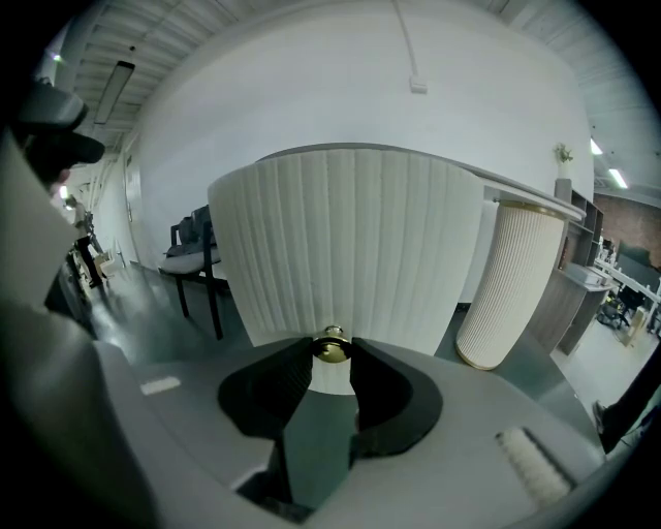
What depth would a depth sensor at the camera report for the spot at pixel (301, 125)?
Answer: Approximately 65.5 cm
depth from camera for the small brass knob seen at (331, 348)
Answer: Approximately 9.4 cm
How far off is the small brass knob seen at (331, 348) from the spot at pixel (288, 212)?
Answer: Approximately 8.9 cm
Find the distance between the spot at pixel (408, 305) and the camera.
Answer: Approximately 10.2 cm
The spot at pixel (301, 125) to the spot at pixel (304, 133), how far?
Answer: Approximately 5.4 cm
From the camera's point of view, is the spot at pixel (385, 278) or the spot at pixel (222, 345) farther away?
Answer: The spot at pixel (222, 345)
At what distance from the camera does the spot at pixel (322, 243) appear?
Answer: Approximately 9.3 cm
